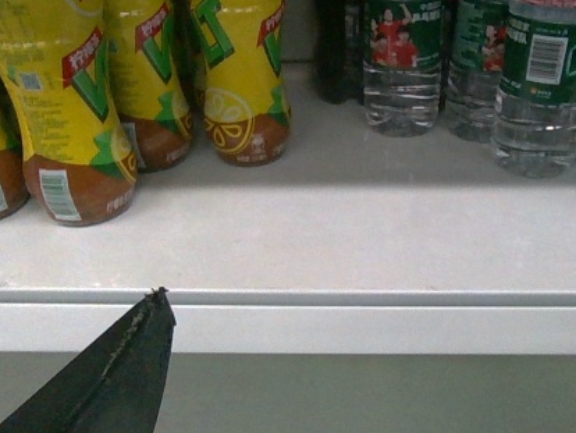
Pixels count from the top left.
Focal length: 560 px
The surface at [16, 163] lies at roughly 37.4 centimetres from the camera.
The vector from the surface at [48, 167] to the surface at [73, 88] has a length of 5.3 centimetres.
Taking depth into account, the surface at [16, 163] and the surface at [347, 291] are 22.9 centimetres apart.
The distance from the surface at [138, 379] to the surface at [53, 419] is 1.6 centimetres.
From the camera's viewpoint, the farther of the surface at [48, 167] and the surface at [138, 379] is the surface at [48, 167].
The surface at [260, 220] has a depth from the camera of 36.9 centimetres.
